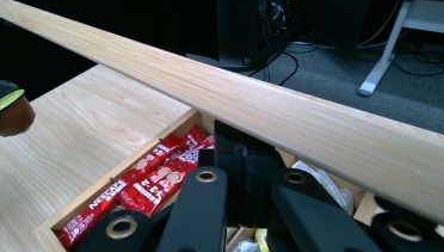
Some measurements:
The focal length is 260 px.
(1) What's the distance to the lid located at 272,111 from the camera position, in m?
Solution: Roughly 0.073 m.
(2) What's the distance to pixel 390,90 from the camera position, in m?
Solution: Roughly 1.461 m.
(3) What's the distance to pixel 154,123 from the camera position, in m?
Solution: Roughly 0.439 m.
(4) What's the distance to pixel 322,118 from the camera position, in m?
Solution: Roughly 0.066 m.
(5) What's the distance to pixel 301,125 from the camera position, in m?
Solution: Roughly 0.069 m.
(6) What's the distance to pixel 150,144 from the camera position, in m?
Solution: Roughly 0.297 m.
